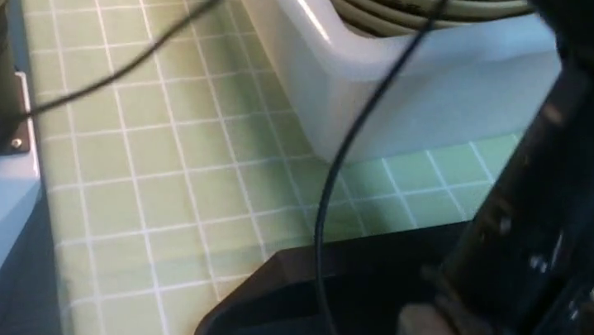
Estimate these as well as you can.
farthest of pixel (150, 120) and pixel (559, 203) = pixel (150, 120)
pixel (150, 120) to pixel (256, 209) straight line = 11.6 centimeters
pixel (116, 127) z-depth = 57.1 centimeters
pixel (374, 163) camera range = 58.0 centimeters
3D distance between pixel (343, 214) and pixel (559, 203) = 22.6 centimeters
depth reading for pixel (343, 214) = 54.8 centimeters
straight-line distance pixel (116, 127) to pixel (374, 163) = 20.1 centimeters
